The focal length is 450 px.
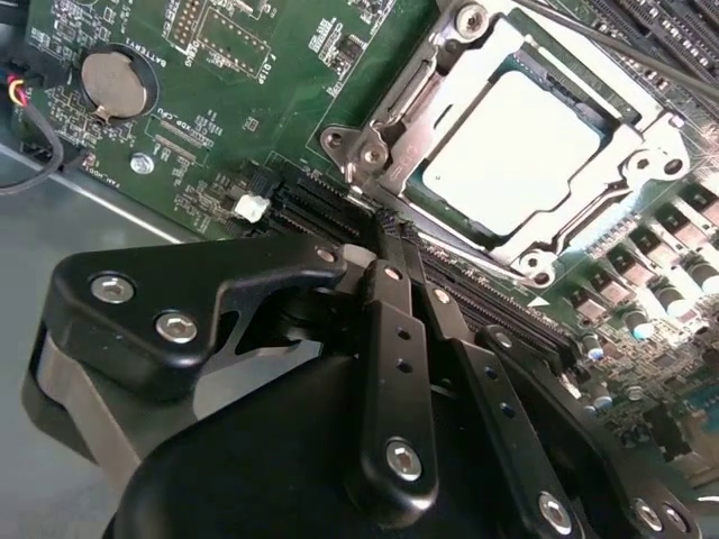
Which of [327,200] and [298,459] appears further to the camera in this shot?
[327,200]

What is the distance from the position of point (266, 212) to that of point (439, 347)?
81 millimetres

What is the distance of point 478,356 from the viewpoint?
0.318 ft

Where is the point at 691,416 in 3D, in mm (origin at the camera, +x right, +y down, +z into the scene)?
(154, 69, 204)

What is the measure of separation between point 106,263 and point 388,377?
0.052 metres

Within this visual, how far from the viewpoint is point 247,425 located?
65mm

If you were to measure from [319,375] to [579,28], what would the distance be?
11.6 centimetres

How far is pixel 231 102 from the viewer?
5.58 inches

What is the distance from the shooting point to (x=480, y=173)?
0.459 ft

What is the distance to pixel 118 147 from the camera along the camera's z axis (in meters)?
0.154

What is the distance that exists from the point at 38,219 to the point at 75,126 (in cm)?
3.5

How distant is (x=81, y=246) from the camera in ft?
0.469

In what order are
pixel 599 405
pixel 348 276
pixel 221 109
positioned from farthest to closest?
pixel 599 405
pixel 221 109
pixel 348 276

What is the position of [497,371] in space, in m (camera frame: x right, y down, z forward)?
(0.030, 0.022, 0.095)

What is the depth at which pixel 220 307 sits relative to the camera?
0.081m

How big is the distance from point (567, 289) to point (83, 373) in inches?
6.40

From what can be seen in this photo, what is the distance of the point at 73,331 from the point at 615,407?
0.226 metres

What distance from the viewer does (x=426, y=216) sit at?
153mm

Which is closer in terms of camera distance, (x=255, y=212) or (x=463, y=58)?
(x=463, y=58)

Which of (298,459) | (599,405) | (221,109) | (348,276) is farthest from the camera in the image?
(599,405)

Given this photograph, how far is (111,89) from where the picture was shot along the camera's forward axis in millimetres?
136

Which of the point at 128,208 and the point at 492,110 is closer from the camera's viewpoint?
the point at 492,110

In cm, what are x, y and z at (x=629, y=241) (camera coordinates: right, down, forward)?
(9.8, -0.9, 15.9)
